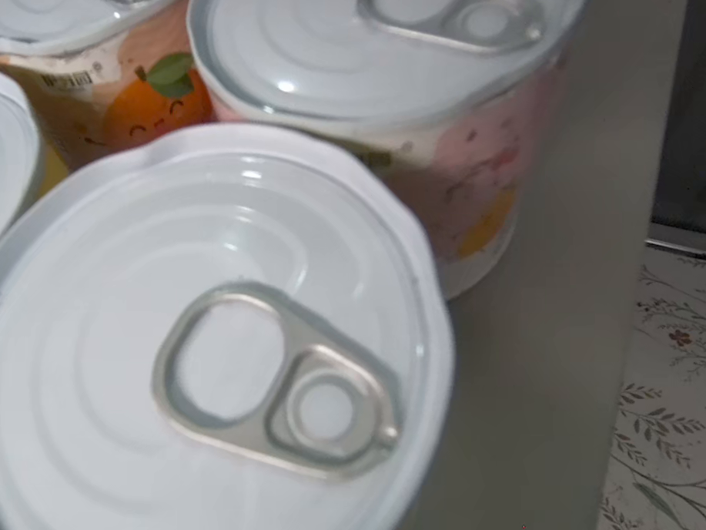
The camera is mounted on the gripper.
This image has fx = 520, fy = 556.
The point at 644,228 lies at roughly 15 cm from the camera.
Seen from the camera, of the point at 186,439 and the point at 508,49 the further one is the point at 508,49.
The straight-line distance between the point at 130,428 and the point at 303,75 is 7 cm.
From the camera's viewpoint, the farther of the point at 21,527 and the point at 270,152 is the point at 270,152.
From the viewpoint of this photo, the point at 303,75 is 10 cm away.
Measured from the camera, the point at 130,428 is 6 cm away.
